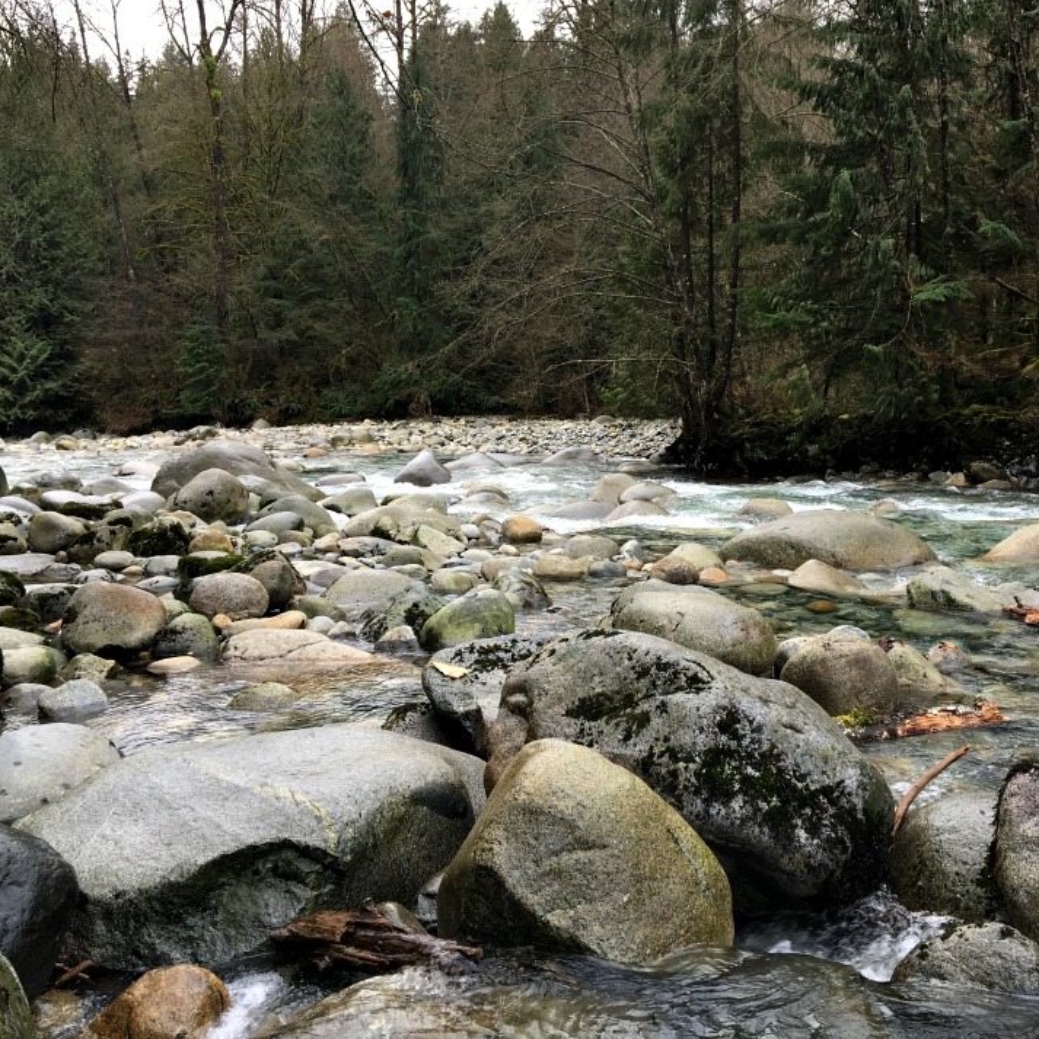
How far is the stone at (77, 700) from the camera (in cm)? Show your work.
Edges: (37, 709), (105, 694)
True size: about 33.5 cm
Size in the image = sqrt((105 - 37)^2 + (709 - 694)^2) = 70 px
Focal length: about 1060 px
Distance from the camera = focal length * true size / size in the image = 1060 * 33.5 / 70 = 507.3 cm
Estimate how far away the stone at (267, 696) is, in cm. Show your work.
Edges: (231, 699), (298, 697)
True size: about 33.1 cm
Size in the image = sqrt((298 - 231)^2 + (699 - 697)^2) = 67 px
Distance from the camera = focal length * true size / size in the image = 1060 * 33.1 / 67 = 523.7 cm
